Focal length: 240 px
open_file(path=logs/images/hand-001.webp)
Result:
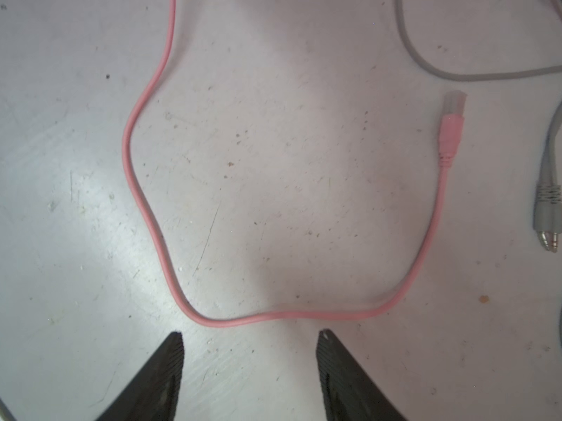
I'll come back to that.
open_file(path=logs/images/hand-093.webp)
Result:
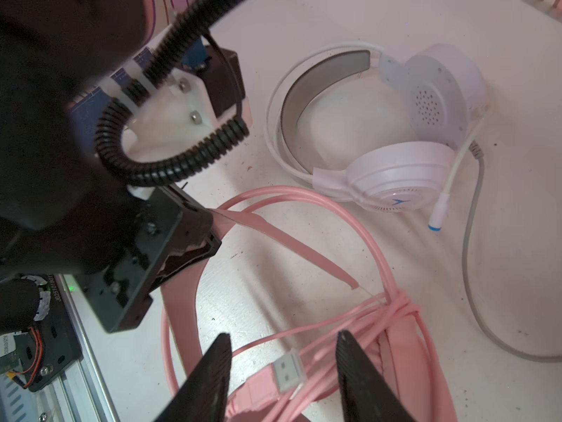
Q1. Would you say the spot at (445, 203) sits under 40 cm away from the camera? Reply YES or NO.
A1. YES

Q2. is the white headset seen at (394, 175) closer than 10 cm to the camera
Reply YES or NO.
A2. NO

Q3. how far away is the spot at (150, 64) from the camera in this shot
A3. roughly 11.1 cm

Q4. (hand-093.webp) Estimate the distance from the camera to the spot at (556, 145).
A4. roughly 25.9 cm

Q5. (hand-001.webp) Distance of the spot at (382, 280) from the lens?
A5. roughly 19.1 cm

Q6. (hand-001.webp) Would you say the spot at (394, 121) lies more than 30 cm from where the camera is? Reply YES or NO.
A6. NO

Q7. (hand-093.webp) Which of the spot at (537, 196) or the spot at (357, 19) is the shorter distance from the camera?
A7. the spot at (537, 196)

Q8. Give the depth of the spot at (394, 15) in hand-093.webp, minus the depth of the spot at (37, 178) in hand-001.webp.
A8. 19.1 cm

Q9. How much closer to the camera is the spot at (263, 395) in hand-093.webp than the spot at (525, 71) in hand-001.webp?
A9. 9.6 cm

